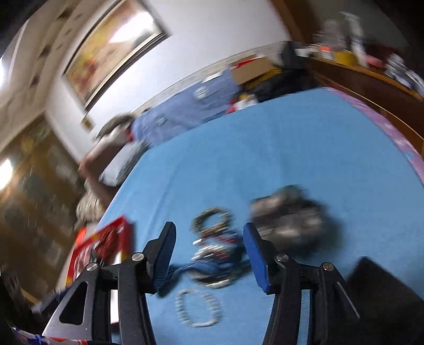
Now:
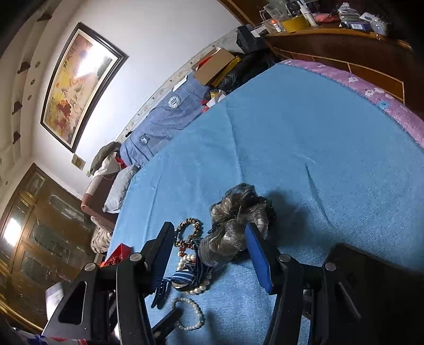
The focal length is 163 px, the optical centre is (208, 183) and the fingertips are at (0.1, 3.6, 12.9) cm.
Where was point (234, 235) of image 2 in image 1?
[292, 229]
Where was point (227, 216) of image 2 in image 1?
[274, 213]
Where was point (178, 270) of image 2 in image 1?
[196, 259]
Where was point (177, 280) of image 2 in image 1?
[197, 270]
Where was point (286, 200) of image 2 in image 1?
[325, 212]
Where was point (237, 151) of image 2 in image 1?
[276, 156]
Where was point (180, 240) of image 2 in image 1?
[202, 227]
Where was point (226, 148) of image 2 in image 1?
[264, 150]
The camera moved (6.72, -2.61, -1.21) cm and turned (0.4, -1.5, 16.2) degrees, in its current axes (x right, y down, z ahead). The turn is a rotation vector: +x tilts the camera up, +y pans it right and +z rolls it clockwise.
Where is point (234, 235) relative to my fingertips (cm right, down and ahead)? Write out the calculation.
Same point in image 1: (292, 229)
Lens distortion: too large to triangulate
Estimated depth ≈ 14.5 cm
Right of the camera ≈ 2.4 cm
Down from the camera ≈ 4.9 cm
Offset = (right, down, depth) − fingertips = (2.4, 4.9, 14.5) − (0.1, 3.6, 12.9) = (2.3, 1.3, 1.6) cm
Between the fingers? maybe
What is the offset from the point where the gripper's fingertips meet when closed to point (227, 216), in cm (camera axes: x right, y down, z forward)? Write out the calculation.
Same point in image 1: (274, 213)
Lens distortion: too large to triangulate
Estimated depth ≈ 18.3 cm
Right of the camera = (x − centre x) × depth / focal length = (227 − 208) × 18.3 / 163 = 2.1 cm
Down from the camera = (y − centre y) × depth / focal length = (216 − 183) × 18.3 / 163 = 3.7 cm
Offset = (right, down, depth) − fingertips = (2.1, 3.7, 18.3) − (0.1, 3.6, 12.9) = (2.0, 0.1, 5.4) cm
Between the fingers? no
